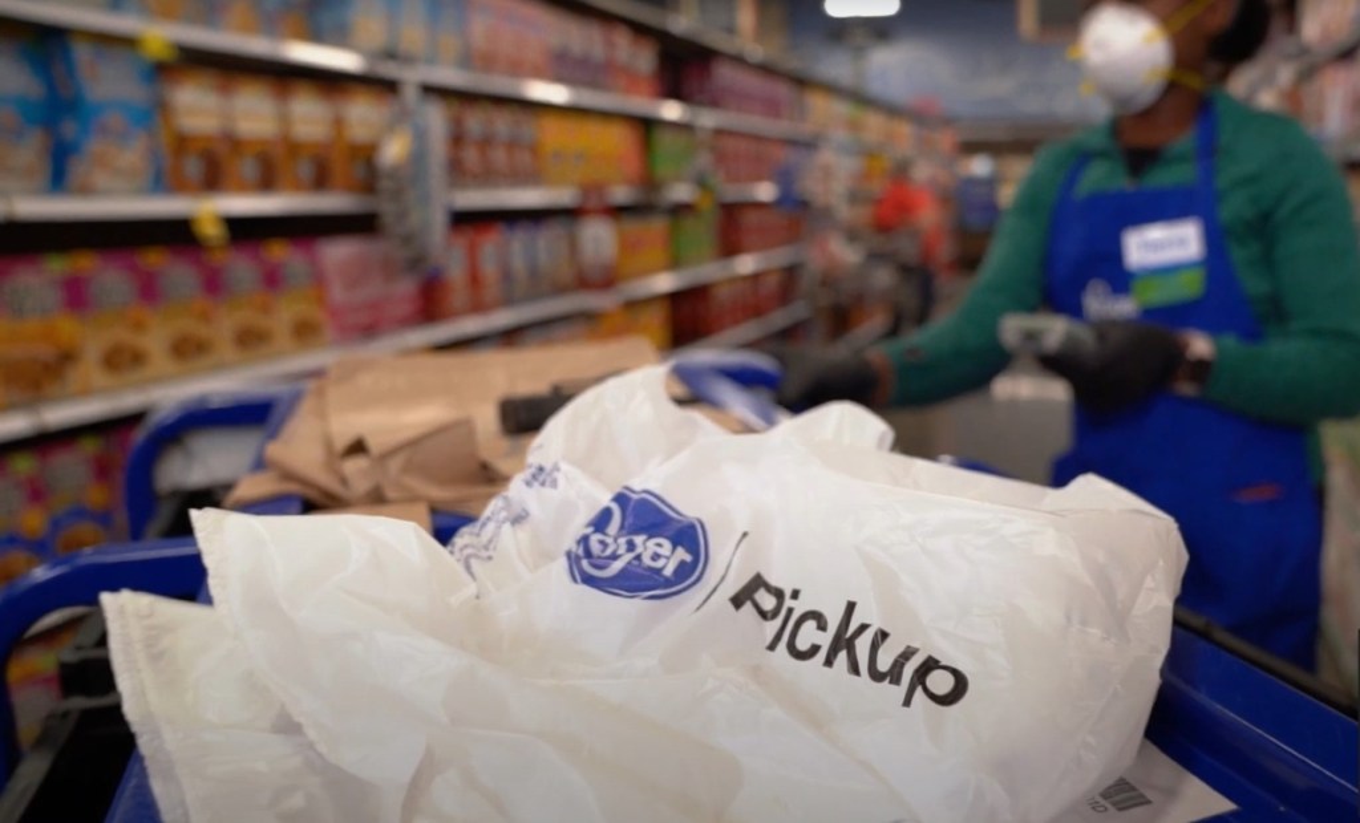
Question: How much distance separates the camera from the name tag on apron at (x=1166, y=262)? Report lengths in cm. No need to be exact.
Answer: About 197cm from the camera.

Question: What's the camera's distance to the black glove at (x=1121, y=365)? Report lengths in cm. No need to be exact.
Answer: The black glove at (x=1121, y=365) sits about 176cm away.

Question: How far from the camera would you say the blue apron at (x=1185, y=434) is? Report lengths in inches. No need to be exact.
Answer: That's 77in.

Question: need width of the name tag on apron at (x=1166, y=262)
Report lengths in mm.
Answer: About 109mm across.

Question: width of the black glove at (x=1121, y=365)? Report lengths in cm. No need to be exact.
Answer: Roughly 11cm.

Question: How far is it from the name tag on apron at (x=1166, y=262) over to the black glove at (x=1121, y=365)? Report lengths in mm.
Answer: Somewhere around 286mm.

